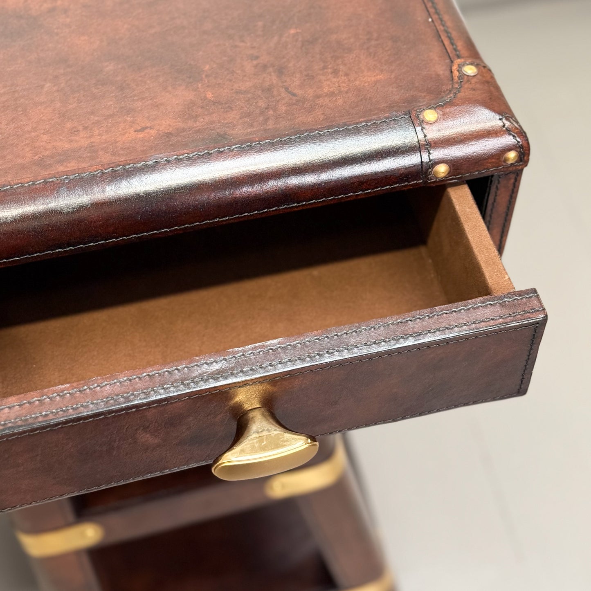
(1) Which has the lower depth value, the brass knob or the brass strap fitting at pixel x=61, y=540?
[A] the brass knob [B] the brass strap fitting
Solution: A
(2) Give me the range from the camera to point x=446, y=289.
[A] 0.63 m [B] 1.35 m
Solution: A
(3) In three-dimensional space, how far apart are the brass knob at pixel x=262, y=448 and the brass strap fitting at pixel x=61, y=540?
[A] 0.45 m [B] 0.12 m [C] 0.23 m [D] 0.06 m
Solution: C
